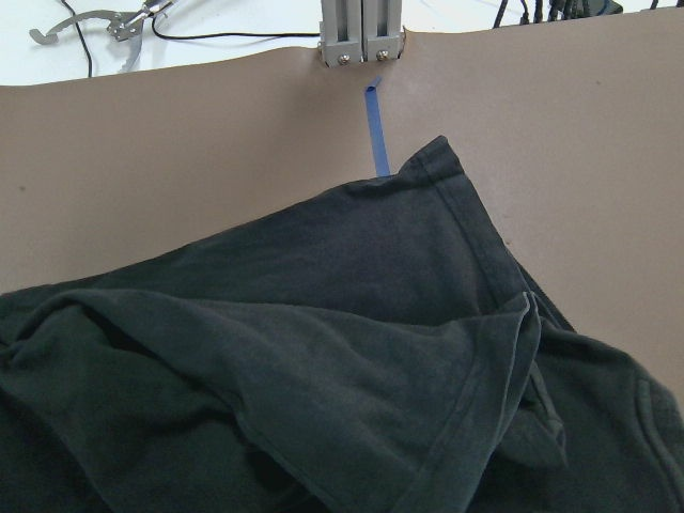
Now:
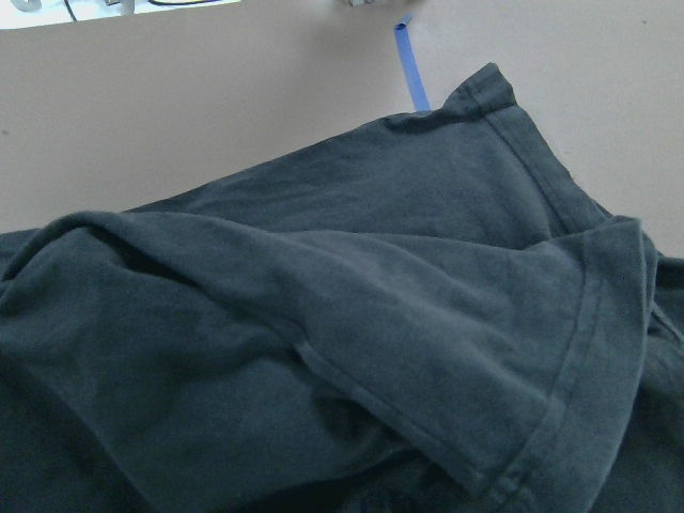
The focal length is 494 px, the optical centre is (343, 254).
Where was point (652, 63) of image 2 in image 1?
[598, 128]
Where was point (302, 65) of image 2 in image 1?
[280, 127]
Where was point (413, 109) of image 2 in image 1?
[373, 173]
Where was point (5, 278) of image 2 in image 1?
[21, 337]
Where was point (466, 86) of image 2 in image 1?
[418, 157]
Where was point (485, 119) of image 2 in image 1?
[434, 186]
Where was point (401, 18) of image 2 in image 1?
[371, 81]
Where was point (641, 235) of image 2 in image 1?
[520, 329]
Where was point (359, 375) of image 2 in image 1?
[277, 443]
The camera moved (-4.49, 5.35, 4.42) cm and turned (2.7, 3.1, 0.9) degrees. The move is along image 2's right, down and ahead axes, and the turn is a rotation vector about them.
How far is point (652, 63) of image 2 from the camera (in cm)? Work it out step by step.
Same point in image 1: (598, 128)
Lens distortion: small
Without the rotation = (598, 128) rotated by (-2.7, -3.1, -0.9) degrees = (561, 152)
Parallax in x = 561 - 652 = -91 px
Pixels from centre = 561 - 343 = 218 px
Depth = (focal length * move right - pixels from centre * move ahead) / parallax = (494 * (-4.49) - 218 * 4.42) / (-91) = (-2218.06 - 963.56) / (-91) = -3181.62 / (-91) = 35.0 cm
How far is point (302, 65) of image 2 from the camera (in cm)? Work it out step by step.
Same point in image 1: (280, 127)
Lens distortion: small
Without the rotation = (280, 127) rotated by (-2.7, -3.1, -0.9) degrees = (252, 152)
Parallax in y = 152 - 65 = 87 px
Pixels from centre = 152 - 254 = -102 px
Depth = (focal length * move down - pixels from centre * move ahead) / parallax = (494 * 5.35 - (-102) * 4.42) / 87 = (2642.9 - (-450.84)) / 87 = 3093.74 / 87 = 35.6 cm
